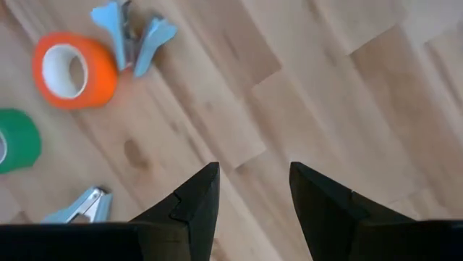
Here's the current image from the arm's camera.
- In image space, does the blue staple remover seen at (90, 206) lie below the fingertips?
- Yes.
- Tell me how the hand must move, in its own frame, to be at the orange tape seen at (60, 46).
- 15.4cm left, 5.4cm up and 10.3cm forward.
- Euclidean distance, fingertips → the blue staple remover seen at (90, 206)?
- 19.9cm.
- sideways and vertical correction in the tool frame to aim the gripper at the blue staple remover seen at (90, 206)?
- 15.3cm left and 9.2cm down.
